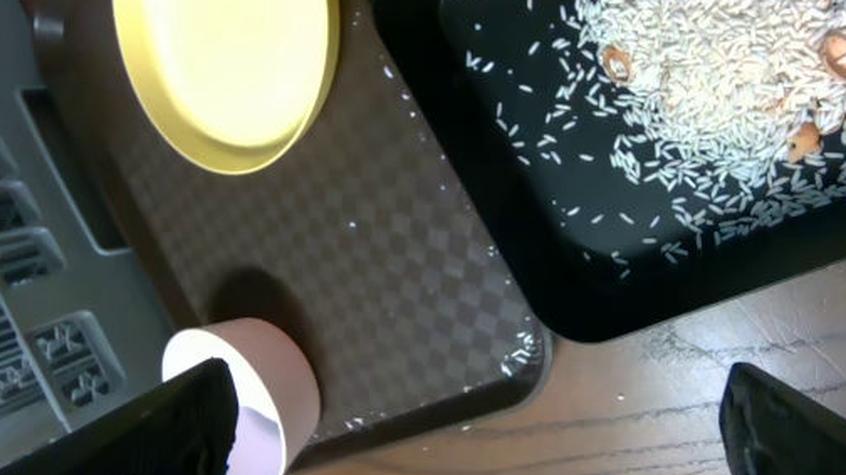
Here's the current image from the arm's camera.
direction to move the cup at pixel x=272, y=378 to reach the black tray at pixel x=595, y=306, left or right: right
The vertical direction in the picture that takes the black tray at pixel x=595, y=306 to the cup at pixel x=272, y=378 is down.
